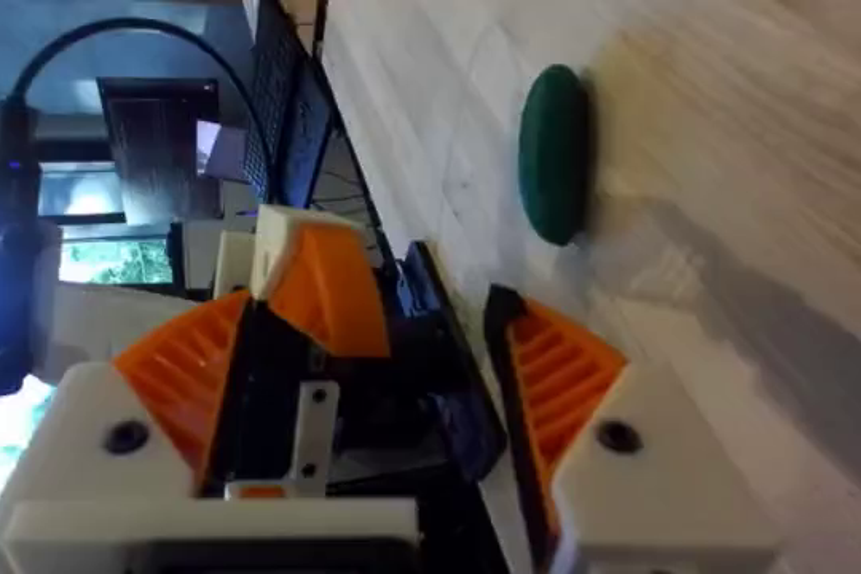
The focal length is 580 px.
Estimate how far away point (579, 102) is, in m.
0.285
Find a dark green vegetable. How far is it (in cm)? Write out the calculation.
Pixel: (554, 152)
Edges: (557, 64), (557, 244)
Apparent size = 244 − 64 = 180 px
Real size ≈ 9.0 cm
Depth = focal length × real size / apparent size = 580 × 9.0 / 180 = 29.0 cm
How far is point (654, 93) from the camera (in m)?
0.253
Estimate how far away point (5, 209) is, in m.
0.282
